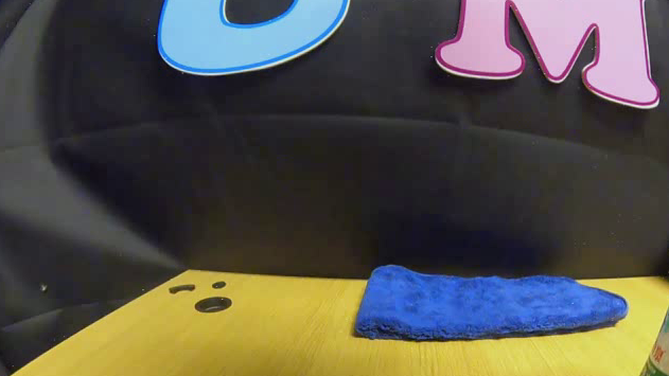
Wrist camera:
the point at column 230, row 63-to-point at column 350, row 257 depth gap	82 mm.
estimated depth of the point at column 518, row 60	361 mm.
the point at column 143, row 375 distance from lens	248 mm.
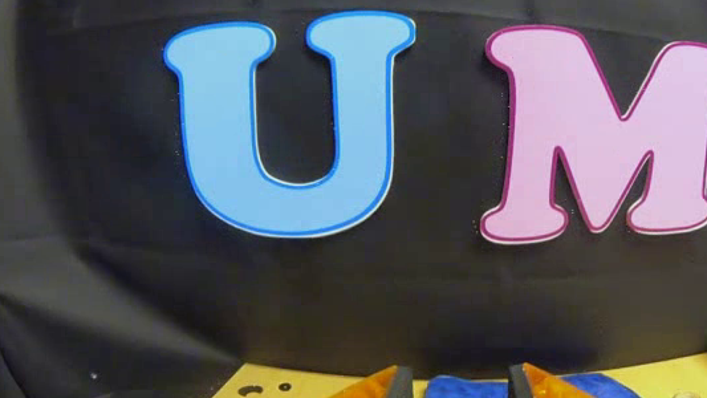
the point at column 340, row 113-to-point at column 248, row 259 depth gap	100 mm.
estimated depth of the point at column 612, row 80	420 mm.
the point at column 561, row 262 distance from lens	518 mm.
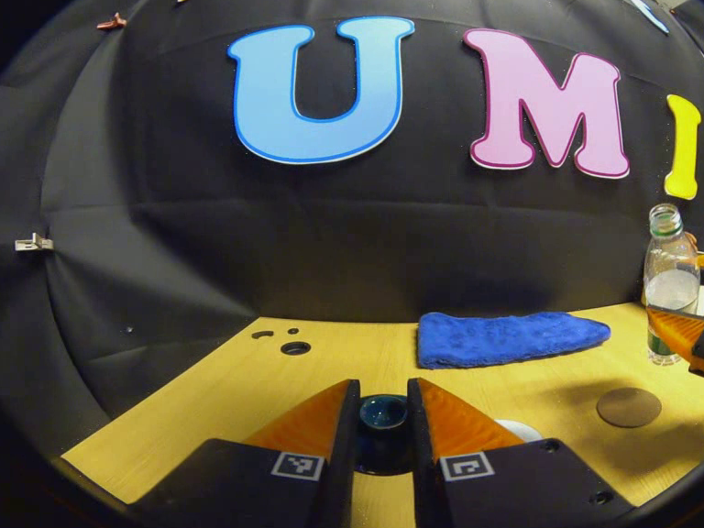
the point at column 376, row 26-to-point at column 223, row 319 depth gap	292 mm.
estimated depth of the point at column 370, row 334	558 mm.
the point at column 173, row 372 distance from lens	512 mm.
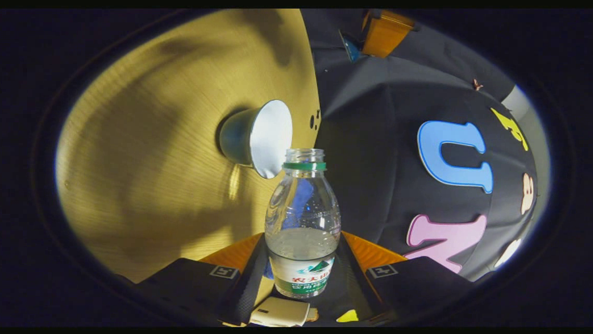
the point at column 391, row 266-to-point at column 208, row 200 depth gap	66 mm.
estimated depth of the point at column 406, row 156	539 mm.
the point at column 336, row 150 distance from lens	655 mm.
